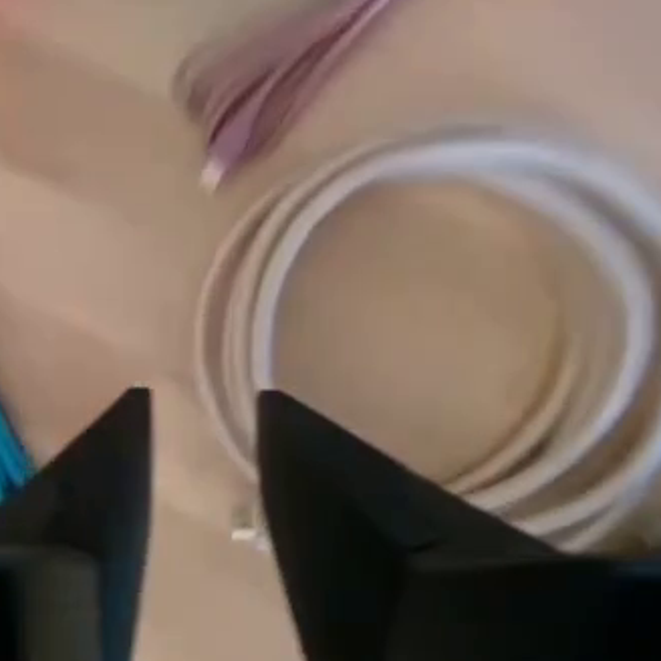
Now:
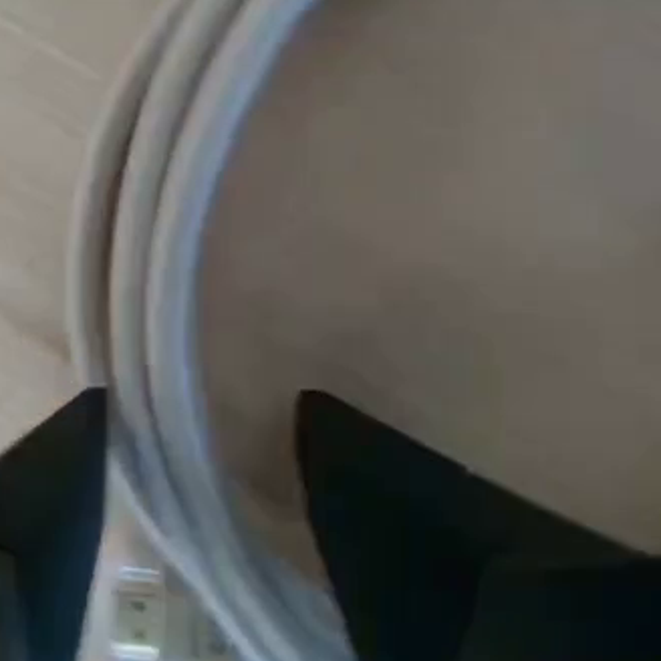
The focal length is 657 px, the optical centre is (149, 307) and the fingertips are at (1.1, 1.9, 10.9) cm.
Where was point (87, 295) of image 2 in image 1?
[207, 351]
